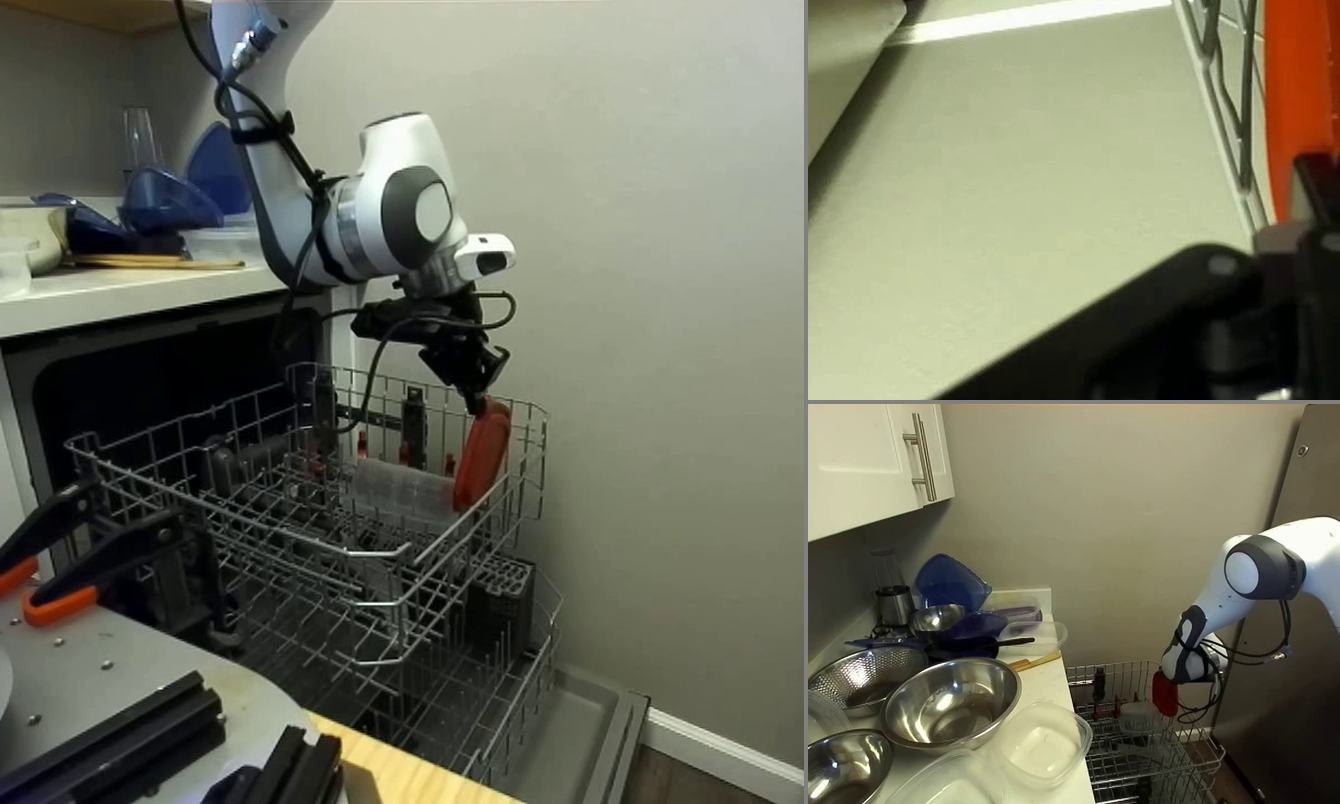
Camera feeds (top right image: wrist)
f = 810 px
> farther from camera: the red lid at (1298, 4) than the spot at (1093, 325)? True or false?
True
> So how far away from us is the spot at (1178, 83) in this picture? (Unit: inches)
About 29.8 inches
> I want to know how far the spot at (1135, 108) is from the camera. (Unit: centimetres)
About 75.6 centimetres
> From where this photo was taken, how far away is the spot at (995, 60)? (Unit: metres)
About 0.905 metres
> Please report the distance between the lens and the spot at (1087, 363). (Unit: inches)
About 4.0 inches
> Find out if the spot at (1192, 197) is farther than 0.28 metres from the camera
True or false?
True
